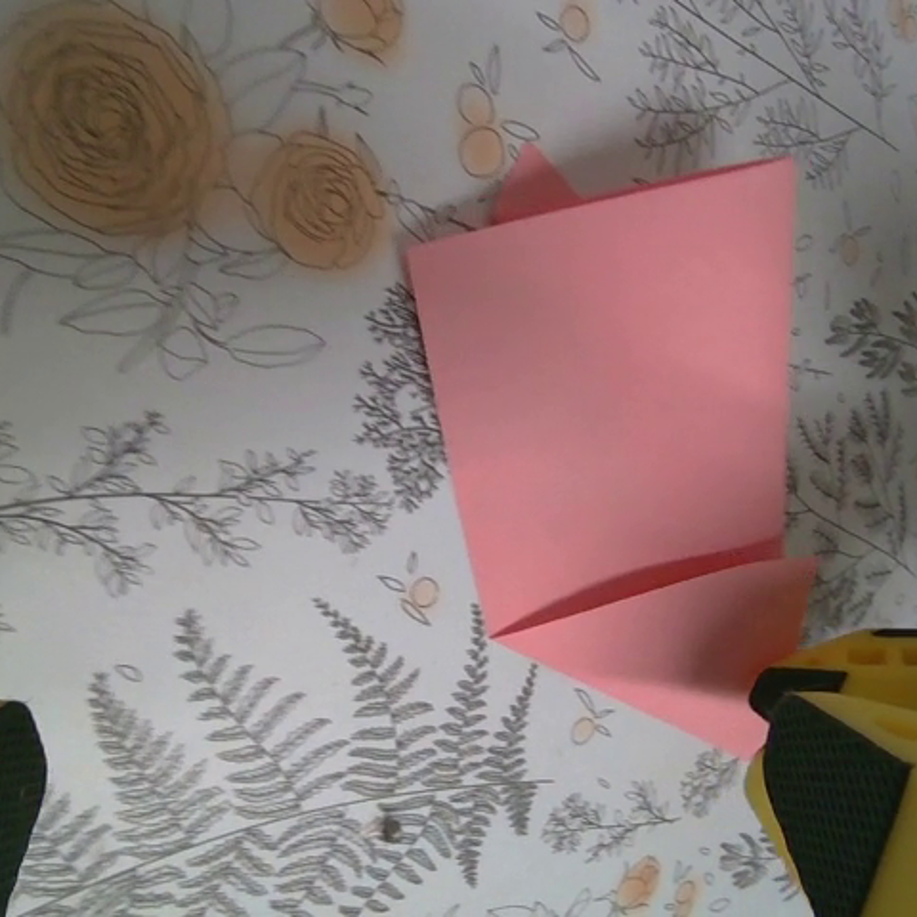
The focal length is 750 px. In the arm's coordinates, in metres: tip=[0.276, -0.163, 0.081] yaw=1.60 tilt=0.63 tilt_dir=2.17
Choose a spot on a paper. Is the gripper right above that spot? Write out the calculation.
Paper: pixel (606, 335)
Where the gripper would land: (224, 594)
Offset right in the image ≈ 0.093 m
Offset up in the image ≈ 0.051 m
Image right, in the arm's axes = (cos(yaw), sin(yaw)) = (cos(1.60), sin(1.60)) = (-0.029, 1.000)
Image up, in the arm's axes = (-sin(yaw), cos(yaw)) = (-1.000, -0.029)
Move = offset right × image right + offset up × image up = 0.093 × (-0.029, 1.000) + 0.051 × (-1.000, -0.029) = (-0.054, 0.092) m
New position = tip + move = (0.276, -0.163) + (-0.054, 0.092) = (0.222, -0.071) m
Distance to move = √((-0.054)² + 0.092²) = 0.107 m
Lined up (within 0.02 m)? 0.107 ≥ 0.02, so no
